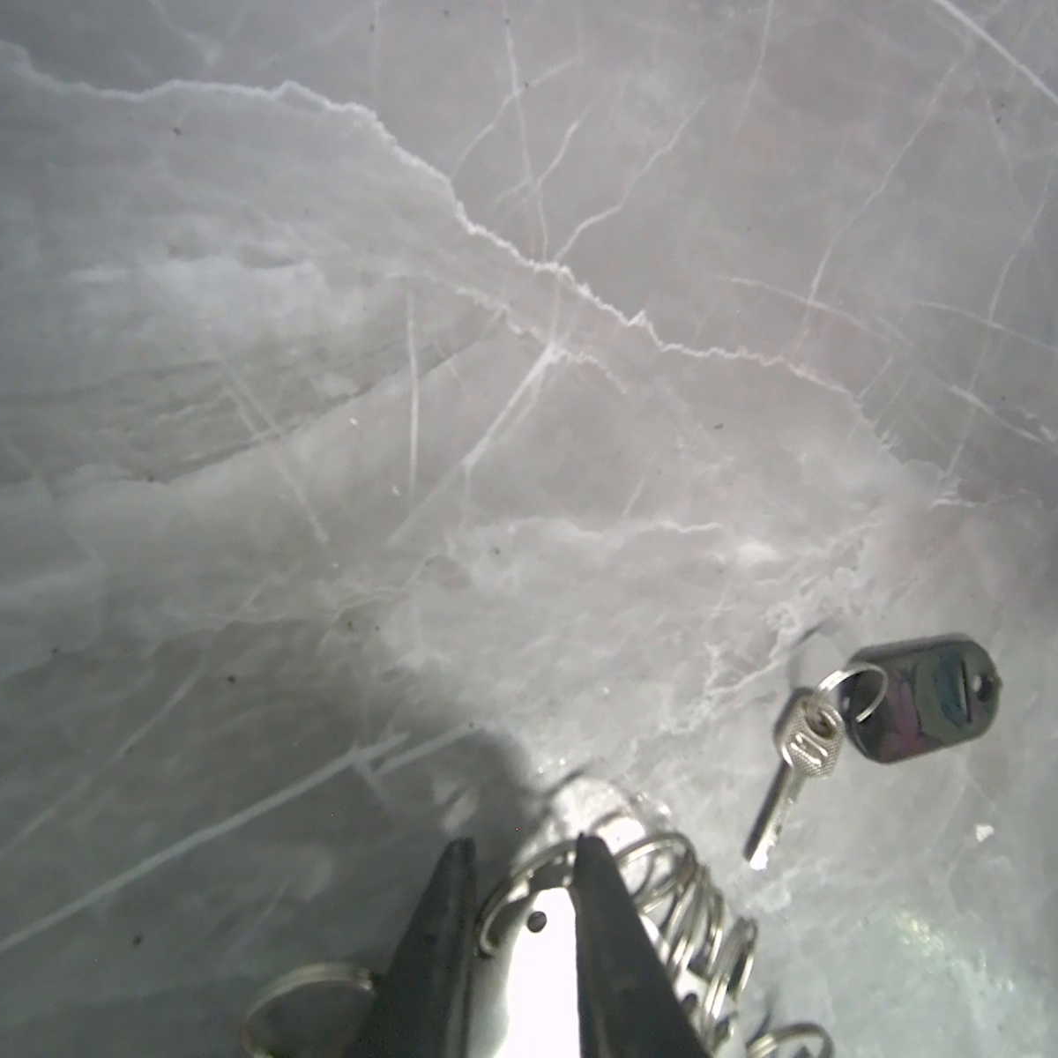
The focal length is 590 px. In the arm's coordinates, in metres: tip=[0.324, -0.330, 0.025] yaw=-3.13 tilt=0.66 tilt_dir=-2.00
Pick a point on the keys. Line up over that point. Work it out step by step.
Keys: at (918, 697)
Spot straight below the gripper: (501, 848)
Offset right in the picture ~ 0.099 m
Offset up in the picture ~ 0.020 m
Picture right, in the arm's axes = (cos(yaw), sin(yaw)) = (cos(-3.13), sin(-3.13)) = (-1.000, -0.012)
Picture up, in the arm's axes = (-sin(yaw), cos(yaw)) = (0.012, -1.000)
Move = offset right * picture right + offset up * picture up = 0.099 * (-1.000, -0.012) + 0.020 * (0.012, -1.000) = (-0.099, -0.021) m
Target = tip + move = (0.324, -0.330) + (-0.099, -0.021) = (0.225, -0.351) m
Distance to move = sqrt((-0.099)**2 + (-0.021)**2) = 0.101 m
Already lined up (within 0.02 m)? 0.101 >= 0.02, so no
